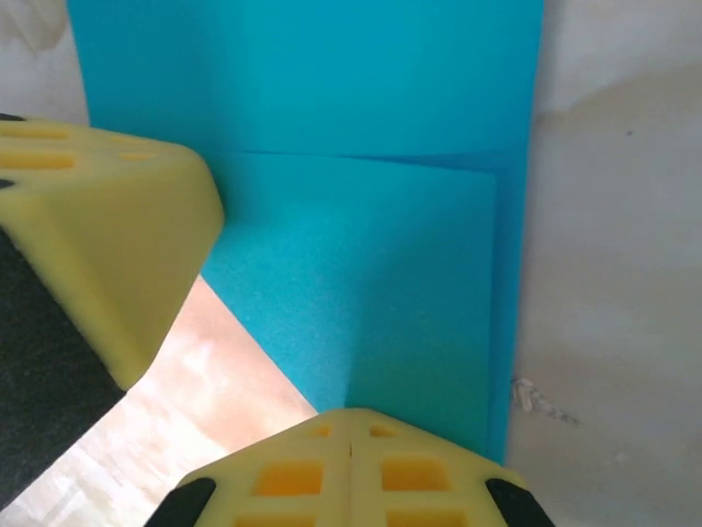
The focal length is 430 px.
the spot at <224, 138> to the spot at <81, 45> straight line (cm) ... 4
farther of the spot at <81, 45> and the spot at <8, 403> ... spot at <81, 45>
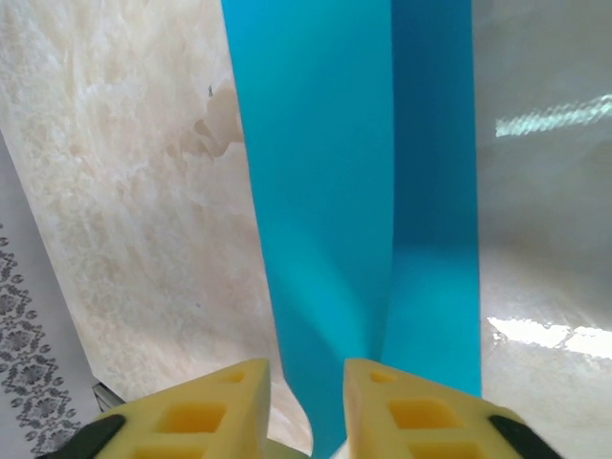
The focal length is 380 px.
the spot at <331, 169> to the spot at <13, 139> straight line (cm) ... 52
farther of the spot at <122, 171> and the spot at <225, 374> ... spot at <122, 171>
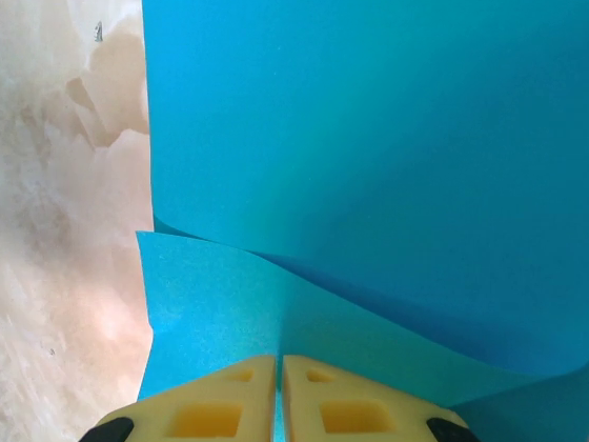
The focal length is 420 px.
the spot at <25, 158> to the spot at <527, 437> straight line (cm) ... 17
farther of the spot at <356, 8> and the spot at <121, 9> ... spot at <121, 9>
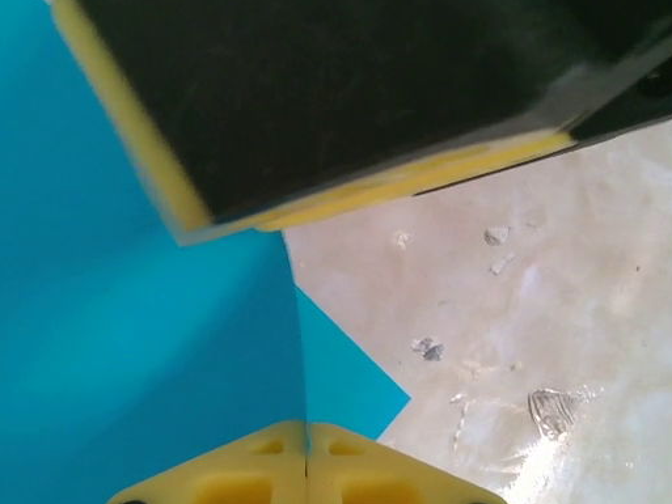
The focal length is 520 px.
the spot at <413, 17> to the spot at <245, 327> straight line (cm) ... 12
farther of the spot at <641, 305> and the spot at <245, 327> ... spot at <641, 305>
